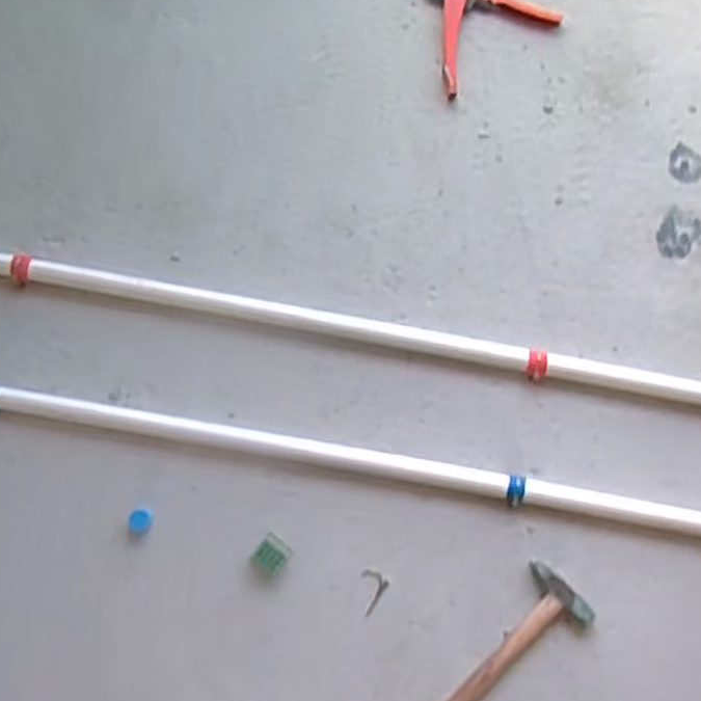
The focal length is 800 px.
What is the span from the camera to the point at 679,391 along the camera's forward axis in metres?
1.053

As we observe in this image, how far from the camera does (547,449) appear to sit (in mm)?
1057

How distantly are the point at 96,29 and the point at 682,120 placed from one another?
2.749ft

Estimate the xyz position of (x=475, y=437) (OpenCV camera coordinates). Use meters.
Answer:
(0.164, 0.114, 1.054)

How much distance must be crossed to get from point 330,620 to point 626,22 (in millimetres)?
929

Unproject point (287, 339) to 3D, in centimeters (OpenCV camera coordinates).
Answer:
(-8.3, -1.5, 105.2)

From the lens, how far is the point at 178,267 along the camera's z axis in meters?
1.071

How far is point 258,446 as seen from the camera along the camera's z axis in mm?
1017

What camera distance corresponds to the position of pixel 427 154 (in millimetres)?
1100

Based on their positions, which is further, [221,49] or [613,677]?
[221,49]

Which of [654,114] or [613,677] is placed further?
[654,114]

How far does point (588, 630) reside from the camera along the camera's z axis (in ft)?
3.346

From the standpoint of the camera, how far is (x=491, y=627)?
3.338 ft

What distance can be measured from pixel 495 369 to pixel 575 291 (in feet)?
0.523

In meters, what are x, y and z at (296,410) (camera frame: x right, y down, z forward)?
(-0.071, 0.079, 1.058)

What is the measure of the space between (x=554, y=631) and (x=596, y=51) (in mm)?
800

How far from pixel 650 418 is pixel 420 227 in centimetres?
39.7

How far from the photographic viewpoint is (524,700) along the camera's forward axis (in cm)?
100.8

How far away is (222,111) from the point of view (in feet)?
3.627

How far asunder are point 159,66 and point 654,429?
836mm
